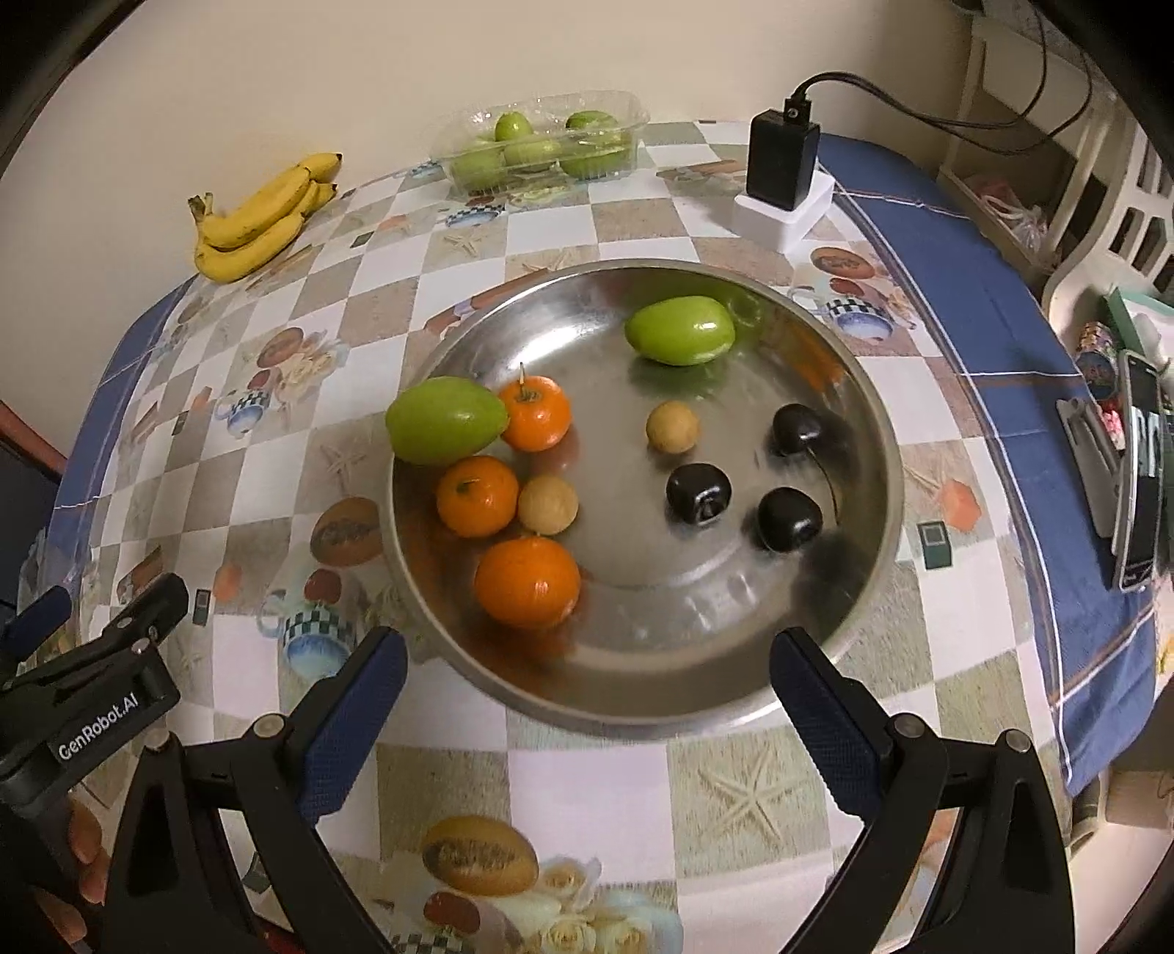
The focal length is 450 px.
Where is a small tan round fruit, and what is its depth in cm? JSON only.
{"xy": [548, 505], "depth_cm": 18.8}
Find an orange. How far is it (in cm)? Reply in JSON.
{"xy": [527, 584], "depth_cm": 16.3}
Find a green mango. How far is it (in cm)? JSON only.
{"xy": [442, 419], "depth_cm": 17.5}
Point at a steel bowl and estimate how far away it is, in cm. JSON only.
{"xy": [662, 647], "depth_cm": 18.0}
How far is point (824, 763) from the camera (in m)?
0.072
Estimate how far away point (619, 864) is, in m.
0.141
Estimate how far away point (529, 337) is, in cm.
23.5
